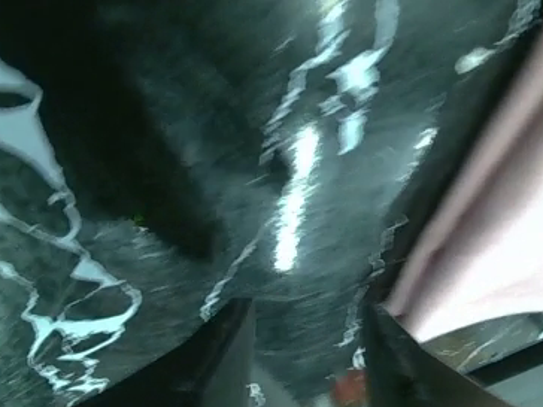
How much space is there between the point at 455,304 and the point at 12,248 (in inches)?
5.67

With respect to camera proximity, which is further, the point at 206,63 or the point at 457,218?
the point at 457,218

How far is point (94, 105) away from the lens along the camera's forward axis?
0.104 meters

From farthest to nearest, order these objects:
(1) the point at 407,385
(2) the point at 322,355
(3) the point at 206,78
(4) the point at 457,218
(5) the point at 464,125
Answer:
(2) the point at 322,355 → (4) the point at 457,218 → (5) the point at 464,125 → (3) the point at 206,78 → (1) the point at 407,385

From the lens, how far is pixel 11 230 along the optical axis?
11.6 cm

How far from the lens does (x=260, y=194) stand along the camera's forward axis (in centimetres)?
13.7

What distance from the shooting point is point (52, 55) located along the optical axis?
0.095 meters

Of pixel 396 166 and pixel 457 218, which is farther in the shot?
pixel 457 218

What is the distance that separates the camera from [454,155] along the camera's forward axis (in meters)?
0.158

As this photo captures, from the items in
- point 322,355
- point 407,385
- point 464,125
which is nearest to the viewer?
point 407,385

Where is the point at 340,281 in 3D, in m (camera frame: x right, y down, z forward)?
(0.022, 0.024, 0.181)

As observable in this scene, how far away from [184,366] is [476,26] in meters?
0.093

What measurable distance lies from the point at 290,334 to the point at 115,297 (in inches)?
2.73

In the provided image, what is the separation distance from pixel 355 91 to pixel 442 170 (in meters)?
0.048

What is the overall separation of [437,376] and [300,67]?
0.064 meters

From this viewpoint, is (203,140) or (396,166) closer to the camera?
(203,140)

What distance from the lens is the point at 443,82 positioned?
0.444 ft

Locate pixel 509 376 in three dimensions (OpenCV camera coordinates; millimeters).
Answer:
(149, 108, 348)

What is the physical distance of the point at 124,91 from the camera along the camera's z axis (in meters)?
0.105

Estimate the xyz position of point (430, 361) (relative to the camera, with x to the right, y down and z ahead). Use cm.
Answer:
(2.8, 2.8, 9.9)

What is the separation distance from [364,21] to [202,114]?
3.6 cm

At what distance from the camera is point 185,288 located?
0.498ft

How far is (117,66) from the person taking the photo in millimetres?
101
